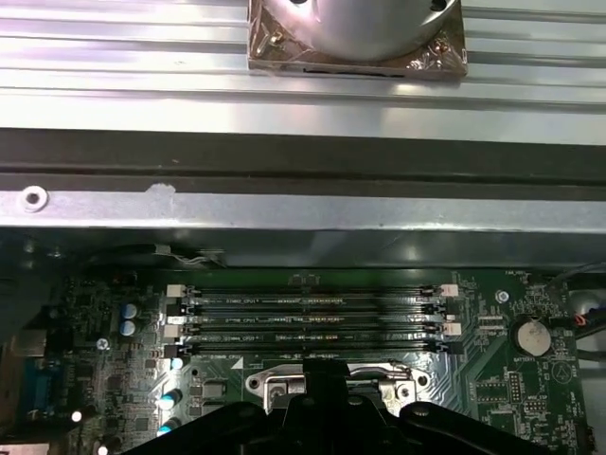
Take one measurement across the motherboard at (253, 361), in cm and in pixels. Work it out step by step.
Actual span: about 30.9 cm
Endpoints: (24, 362), (577, 361)
Apparent span = sqrt((577 - 24)^2 + (362 - 361)^2) = 553 px
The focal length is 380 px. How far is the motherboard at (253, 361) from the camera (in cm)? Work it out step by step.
Distance from the camera = focal length * actual span / apparent span = 380 * 30.9 / 553 = 21.2 cm
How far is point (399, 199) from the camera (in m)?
0.074
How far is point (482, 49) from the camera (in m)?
0.280
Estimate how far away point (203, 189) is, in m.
0.071
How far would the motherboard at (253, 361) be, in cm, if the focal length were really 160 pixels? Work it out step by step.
Distance from the camera = focal length * actual span / apparent span = 160 * 30.9 / 553 = 8.9 cm
